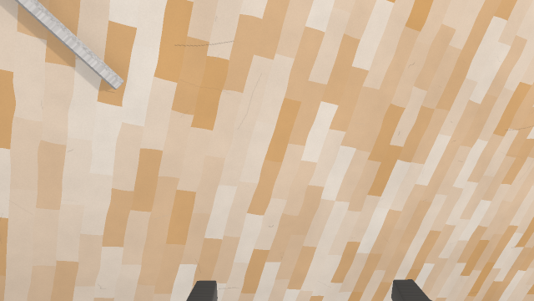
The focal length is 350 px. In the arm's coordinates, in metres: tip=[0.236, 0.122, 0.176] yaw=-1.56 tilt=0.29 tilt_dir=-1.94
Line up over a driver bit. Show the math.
Driver bit: pixel (71, 42)
Going straight down, the gripper lands at: (236, 149)
Offset right in the image ≈ -0.094 m
Offset up in the image ≈ 0.082 m
Image right, in the arm's axes = (cos(yaw), sin(yaw)) = (cos(-1.56), sin(-1.56)) = (0.011, -1.000)
Image up, in the arm's axes = (-sin(yaw), cos(yaw)) = (1.000, 0.011)
Move = offset right × image right + offset up × image up = -0.094 × (0.011, -1.000) + 0.082 × (1.000, 0.011) = (0.081, 0.095) m
New position = tip + move = (0.236, 0.122) + (0.081, 0.095) = (0.317, 0.217) m
Distance to move = √(0.081² + 0.095²) = 0.125 m
Lined up before moving (within 0.02 m)? 0.125 ≥ 0.02, so no
